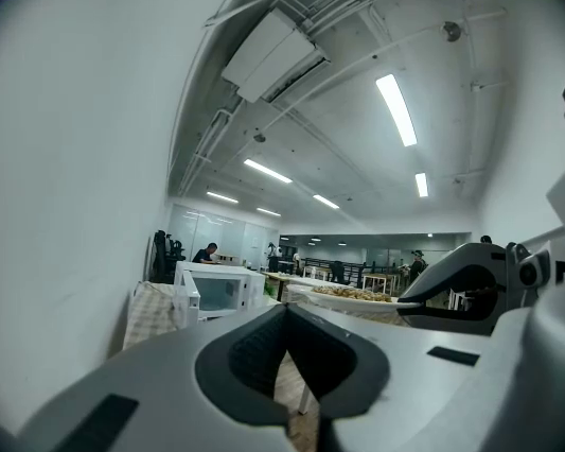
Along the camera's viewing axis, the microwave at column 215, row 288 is 0.9 m out.
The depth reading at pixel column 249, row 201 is 5.5 m.
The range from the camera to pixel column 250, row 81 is 1.3 m.
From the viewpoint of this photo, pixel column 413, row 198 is 3.8 m away.
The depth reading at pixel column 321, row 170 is 3.9 m.
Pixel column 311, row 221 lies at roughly 5.4 m from the camera.
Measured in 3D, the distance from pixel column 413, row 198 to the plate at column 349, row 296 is 5.2 m.
